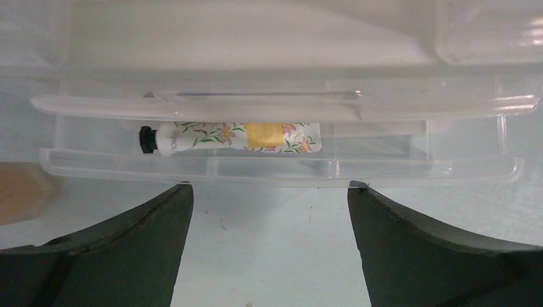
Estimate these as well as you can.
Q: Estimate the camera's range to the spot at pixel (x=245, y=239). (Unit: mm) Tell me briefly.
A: 193 mm or so.
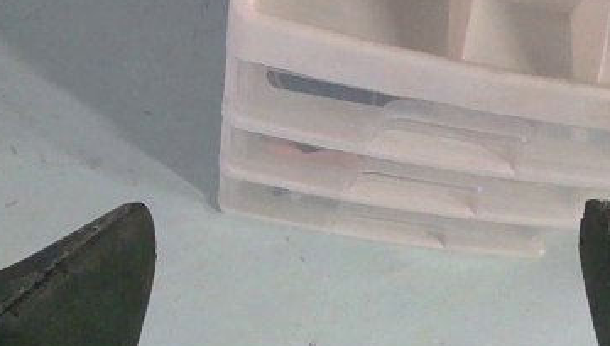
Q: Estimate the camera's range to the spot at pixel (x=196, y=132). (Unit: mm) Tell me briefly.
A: 521 mm or so.
